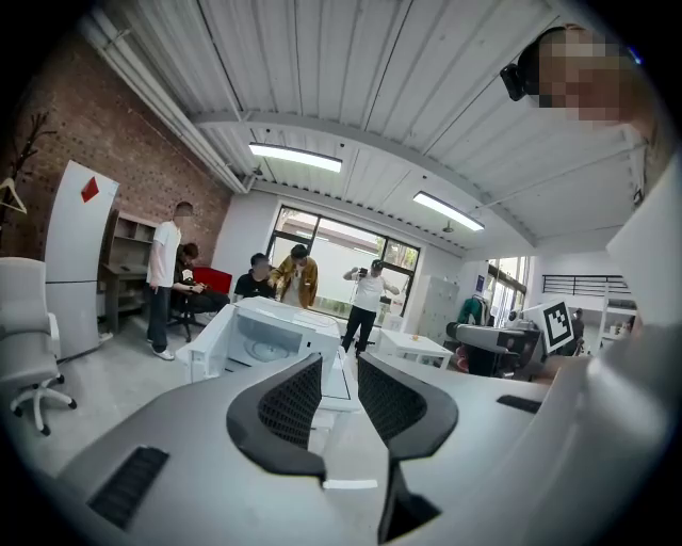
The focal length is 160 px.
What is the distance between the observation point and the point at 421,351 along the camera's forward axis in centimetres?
160.5

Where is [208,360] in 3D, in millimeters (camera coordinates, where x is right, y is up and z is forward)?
(-291, -190, 268)

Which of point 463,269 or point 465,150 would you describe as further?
point 463,269

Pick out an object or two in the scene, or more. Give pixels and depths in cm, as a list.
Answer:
- microwave (272, 332): 75.7 cm

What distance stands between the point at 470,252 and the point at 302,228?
4.31 meters

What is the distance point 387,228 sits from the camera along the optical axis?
3583mm

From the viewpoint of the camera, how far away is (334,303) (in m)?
3.78

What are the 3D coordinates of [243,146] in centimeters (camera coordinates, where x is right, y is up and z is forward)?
(-161.7, 213.0, 200.7)

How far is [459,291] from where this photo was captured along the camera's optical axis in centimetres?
377.8

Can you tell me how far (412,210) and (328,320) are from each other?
2977 mm

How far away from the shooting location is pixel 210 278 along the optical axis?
2.60 metres

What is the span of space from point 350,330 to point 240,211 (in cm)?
343.5

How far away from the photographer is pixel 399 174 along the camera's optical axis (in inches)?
80.18

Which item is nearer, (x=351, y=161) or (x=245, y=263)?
(x=351, y=161)

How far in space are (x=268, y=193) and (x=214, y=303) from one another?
267.0 centimetres

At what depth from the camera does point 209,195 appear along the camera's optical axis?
239.4 cm

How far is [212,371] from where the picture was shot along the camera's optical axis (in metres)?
0.32

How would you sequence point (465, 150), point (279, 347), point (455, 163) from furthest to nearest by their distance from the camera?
point (455, 163)
point (465, 150)
point (279, 347)
